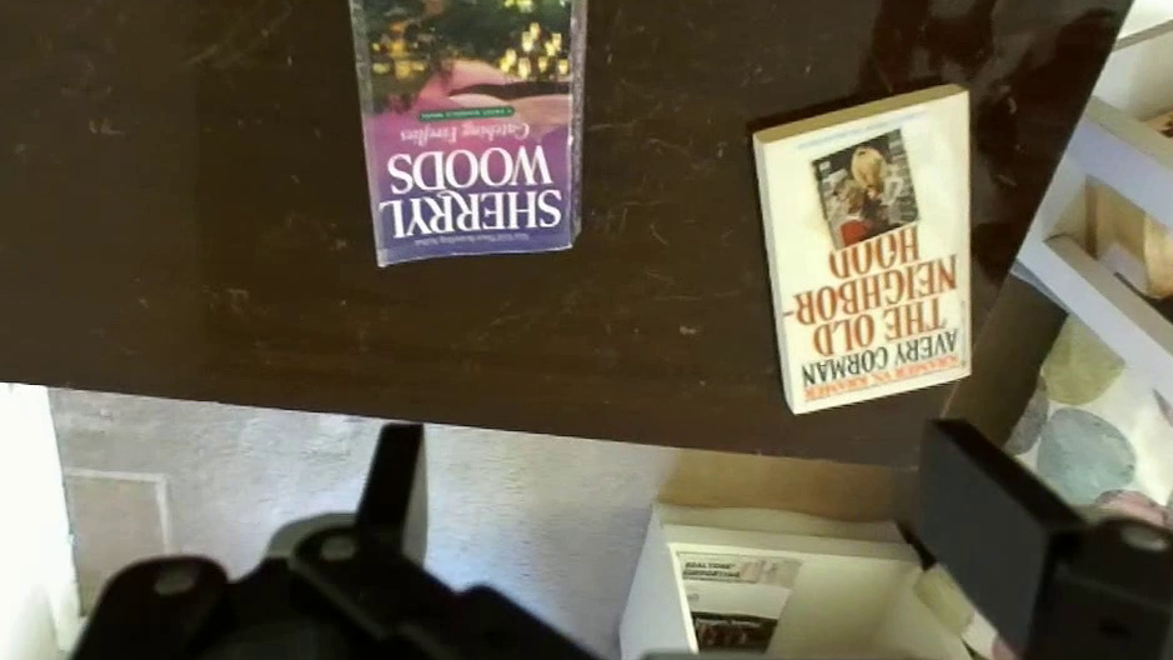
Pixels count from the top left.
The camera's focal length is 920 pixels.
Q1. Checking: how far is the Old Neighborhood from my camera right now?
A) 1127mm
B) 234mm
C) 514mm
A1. C)

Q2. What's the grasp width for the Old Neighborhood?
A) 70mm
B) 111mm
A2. B)

